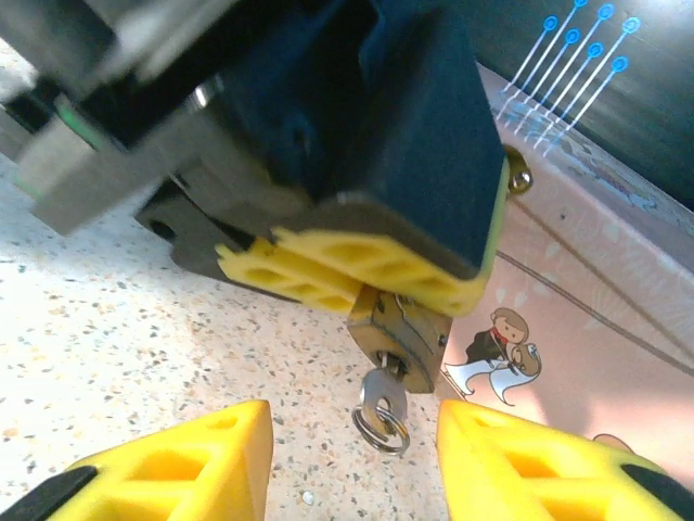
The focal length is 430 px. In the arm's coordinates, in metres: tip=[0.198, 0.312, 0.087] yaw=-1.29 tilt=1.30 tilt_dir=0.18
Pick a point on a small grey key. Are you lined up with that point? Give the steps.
Small grey key: at (382, 394)
Spot straight below the gripper: (354, 422)
Gap right in the picture: about 0.005 m
Gap up in the picture: about 0.006 m
Picture right, in the arm's axes = (cos(yaw), sin(yaw)) = (cos(-1.29), sin(-1.29)) = (0.277, -0.961)
Picture up, in the arm's axes = (-sin(yaw), cos(yaw)) = (0.961, 0.277)
Move = gap right * picture right + gap up * picture up = 0.005 * (0.277, -0.961) + 0.006 * (0.961, 0.277) = (0.007, -0.003) m
Target = tip + move = (0.198, 0.312) + (0.007, -0.003) = (0.205, 0.309) m
Length of the move = sqrt(0.007^2 + (-0.003)^2) = 0.008 m
Lined up (within 0.02 m)? 0.008 < 0.02, so yes
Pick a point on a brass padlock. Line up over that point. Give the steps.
Brass padlock: at (407, 338)
Spot straight below the gripper: (354, 422)
Gap right in the picture: about 0.009 m
Gap up in the picture: about 0.015 m
Picture right, in the arm's axes = (cos(yaw), sin(yaw)) = (cos(-1.29), sin(-1.29)) = (0.277, -0.961)
Picture up, in the arm's axes = (-sin(yaw), cos(yaw)) = (0.961, 0.277)
Move = gap right * picture right + gap up * picture up = 0.009 * (0.277, -0.961) + 0.015 * (0.961, 0.277) = (0.017, -0.004) m
Target = tip + move = (0.198, 0.312) + (0.017, -0.004) = (0.215, 0.308) m
Length of the move = sqrt(0.017^2 + (-0.004)^2) = 0.017 m
Lined up to begin with (within 0.02 m)? 0.017 < 0.02, so yes
